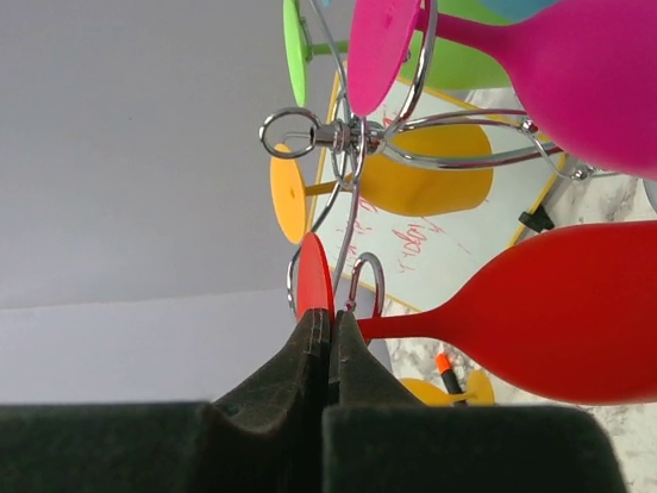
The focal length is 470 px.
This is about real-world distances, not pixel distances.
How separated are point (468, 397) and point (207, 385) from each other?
573 millimetres

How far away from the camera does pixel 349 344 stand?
0.105 m

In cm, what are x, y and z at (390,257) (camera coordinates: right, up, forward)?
(9.4, -1.7, 69.8)

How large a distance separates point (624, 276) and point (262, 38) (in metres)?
0.531

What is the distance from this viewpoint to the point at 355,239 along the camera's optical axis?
71.1 centimetres

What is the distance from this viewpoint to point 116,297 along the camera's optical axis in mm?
1054

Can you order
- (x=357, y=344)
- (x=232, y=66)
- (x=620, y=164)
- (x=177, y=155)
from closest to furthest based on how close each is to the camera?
(x=357, y=344) < (x=620, y=164) < (x=232, y=66) < (x=177, y=155)

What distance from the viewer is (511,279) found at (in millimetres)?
177

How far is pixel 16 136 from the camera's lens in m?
0.633

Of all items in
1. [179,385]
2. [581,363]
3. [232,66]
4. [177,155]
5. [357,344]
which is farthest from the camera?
[179,385]

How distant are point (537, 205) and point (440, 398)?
1.024 feet

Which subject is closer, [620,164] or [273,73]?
[620,164]

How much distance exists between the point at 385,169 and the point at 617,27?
7.95 inches

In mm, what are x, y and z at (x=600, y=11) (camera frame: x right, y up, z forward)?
(105, 91, 176)

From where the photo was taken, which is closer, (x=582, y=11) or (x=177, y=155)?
(x=582, y=11)

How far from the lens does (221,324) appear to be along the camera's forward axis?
1.101 meters

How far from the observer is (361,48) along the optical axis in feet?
0.602

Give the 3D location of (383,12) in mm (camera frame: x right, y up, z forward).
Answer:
(20, 83, 166)

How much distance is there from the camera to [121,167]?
71.7cm

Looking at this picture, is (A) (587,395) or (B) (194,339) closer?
(A) (587,395)

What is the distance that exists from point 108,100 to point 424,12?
1.863 feet

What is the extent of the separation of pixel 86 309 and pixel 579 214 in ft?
3.292

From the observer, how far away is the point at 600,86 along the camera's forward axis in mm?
177
